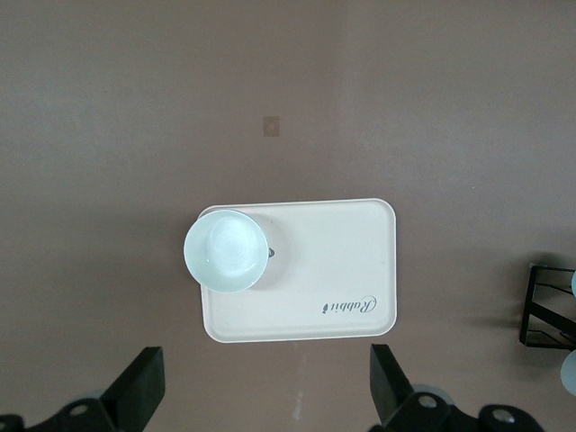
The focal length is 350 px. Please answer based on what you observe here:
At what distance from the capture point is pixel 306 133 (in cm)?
52.8

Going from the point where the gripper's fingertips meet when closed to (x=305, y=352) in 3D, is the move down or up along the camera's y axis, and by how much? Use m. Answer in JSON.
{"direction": "down", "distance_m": 0.153}

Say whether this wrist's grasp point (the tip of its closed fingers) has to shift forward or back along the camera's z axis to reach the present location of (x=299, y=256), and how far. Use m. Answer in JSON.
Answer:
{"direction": "forward", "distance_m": 0.382}

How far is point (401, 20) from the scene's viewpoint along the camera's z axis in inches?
20.04

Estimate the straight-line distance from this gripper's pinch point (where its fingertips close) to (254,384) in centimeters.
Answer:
46.1

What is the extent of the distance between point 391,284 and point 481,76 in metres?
0.344

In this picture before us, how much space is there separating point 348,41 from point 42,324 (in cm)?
65.5

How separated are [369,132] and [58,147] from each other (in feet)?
1.560

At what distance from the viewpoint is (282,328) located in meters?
0.559

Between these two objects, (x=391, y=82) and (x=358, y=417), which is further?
(x=358, y=417)

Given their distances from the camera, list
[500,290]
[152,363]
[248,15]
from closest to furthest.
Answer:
1. [152,363]
2. [248,15]
3. [500,290]

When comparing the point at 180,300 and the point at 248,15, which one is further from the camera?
the point at 180,300

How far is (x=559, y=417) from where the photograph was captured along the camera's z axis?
577 mm

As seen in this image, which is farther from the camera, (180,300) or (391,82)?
(180,300)

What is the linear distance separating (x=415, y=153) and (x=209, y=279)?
36.2 centimetres

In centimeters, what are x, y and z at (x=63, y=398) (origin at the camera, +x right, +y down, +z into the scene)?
(-37.9, 29.7, 57.6)

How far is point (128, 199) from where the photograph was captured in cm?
54.0

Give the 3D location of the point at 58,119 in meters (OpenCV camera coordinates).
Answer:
(-0.353, -0.153, 0.526)

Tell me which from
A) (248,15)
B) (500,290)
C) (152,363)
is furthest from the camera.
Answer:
(500,290)

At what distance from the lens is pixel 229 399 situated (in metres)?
0.575

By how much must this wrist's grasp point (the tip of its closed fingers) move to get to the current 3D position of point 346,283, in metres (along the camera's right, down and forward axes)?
(0.097, 0.037, 0.386)

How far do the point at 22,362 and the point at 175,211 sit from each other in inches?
14.25

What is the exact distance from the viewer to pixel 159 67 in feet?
1.698

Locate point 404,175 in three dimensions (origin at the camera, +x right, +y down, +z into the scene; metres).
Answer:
(0.174, -0.069, 0.534)

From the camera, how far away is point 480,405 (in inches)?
22.65

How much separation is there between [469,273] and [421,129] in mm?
239

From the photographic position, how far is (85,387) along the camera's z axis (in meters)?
0.574
